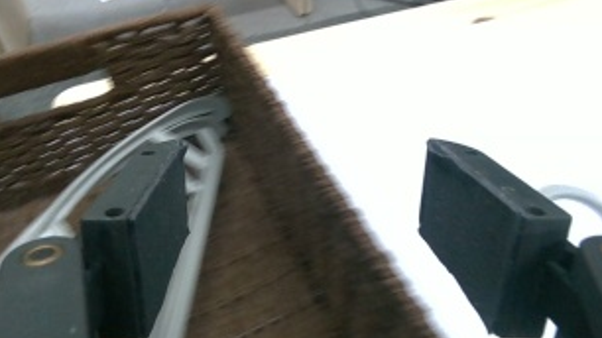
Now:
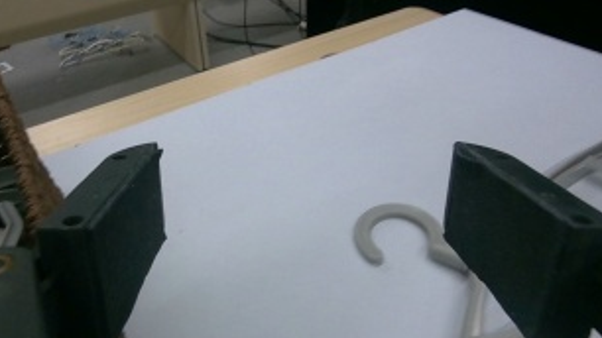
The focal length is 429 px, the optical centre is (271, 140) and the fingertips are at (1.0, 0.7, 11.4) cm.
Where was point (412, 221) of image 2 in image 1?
[591, 204]
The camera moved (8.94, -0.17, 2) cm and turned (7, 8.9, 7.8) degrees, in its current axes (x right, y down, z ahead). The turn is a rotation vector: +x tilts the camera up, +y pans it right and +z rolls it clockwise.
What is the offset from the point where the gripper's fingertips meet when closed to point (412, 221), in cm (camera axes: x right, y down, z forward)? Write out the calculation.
In image 1: (591, 204)
Lens distortion: small
Without the rotation = (591, 204) rotated by (-7, -8.9, -7.8) degrees = (511, 213)
Shift in x = 511 - 412 = 99 px
Pixels from centre = 511 - 271 = 240 px
Depth = (focal length · move right - pixels from centre · move ahead) / shift = (429 · 8.94 - 240 · 2) / 99 = (3835.26 - 480) / 99 = 3355.26 / 99 = 33.9 cm
Right of the camera = (x - centre x) · depth / focal length = (412 - 271) · 33.9 / 429 = 11.1 cm
Down from the camera = (y - centre y) · depth / focal length = (221 - 140) · 33.9 / 429 = 6.4 cm
From the fingertips = (right, down, depth) - fingertips = (11.1, 6.4, 33.9) - (1.0, 0.7, 11.4) = (10.1, 5.7, 22.5) cm
Is that point where the fingertips would close? no
